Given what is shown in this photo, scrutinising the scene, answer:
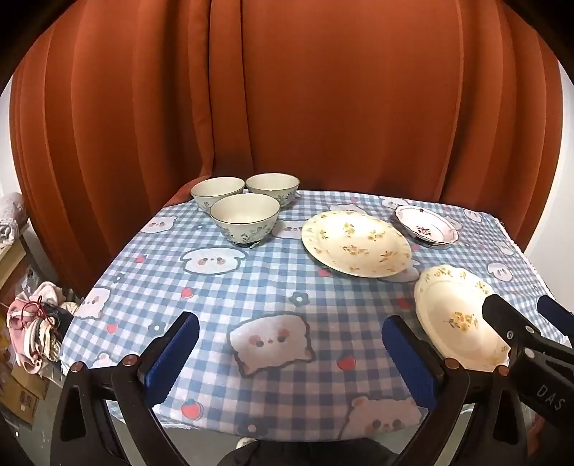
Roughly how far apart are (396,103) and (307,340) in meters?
0.584

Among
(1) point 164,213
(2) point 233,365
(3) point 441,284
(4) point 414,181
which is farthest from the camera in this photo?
(4) point 414,181

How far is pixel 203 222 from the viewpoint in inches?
18.57

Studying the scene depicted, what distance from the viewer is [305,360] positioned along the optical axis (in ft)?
0.774

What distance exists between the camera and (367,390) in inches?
7.96

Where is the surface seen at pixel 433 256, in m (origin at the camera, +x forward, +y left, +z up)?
(0.401, -0.309, -0.012)

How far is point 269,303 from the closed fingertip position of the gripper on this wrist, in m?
0.180

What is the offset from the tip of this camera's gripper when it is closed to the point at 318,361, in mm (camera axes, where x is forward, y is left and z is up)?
(104, -34, -95)

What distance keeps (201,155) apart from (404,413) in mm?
651

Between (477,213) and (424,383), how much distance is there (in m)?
0.833

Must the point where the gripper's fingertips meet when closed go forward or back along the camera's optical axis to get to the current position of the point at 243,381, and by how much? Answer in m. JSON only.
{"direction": "forward", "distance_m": 0.079}

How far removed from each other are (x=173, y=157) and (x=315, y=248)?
533mm

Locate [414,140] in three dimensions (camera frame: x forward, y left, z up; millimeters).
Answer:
(492, -352, 310)

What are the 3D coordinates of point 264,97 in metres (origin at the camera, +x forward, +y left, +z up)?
(0.450, 0.061, 0.381)

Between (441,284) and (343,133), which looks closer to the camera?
(441,284)

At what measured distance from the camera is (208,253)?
15.15 inches

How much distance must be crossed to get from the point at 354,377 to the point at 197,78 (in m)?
0.650

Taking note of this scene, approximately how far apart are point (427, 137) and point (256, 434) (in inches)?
28.70

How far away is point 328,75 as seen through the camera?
406 millimetres

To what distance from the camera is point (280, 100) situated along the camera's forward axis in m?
0.456

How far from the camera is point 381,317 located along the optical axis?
11.24 inches

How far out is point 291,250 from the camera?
1.317 ft

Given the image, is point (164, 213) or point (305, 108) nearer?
point (305, 108)

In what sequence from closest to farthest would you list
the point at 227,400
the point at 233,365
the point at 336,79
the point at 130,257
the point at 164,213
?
1. the point at 227,400
2. the point at 233,365
3. the point at 130,257
4. the point at 336,79
5. the point at 164,213

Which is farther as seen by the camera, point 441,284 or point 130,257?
point 130,257

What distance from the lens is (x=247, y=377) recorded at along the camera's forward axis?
0.705 ft

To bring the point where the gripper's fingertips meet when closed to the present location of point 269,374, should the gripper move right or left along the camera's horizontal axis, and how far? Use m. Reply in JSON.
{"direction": "left", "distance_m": 0.022}
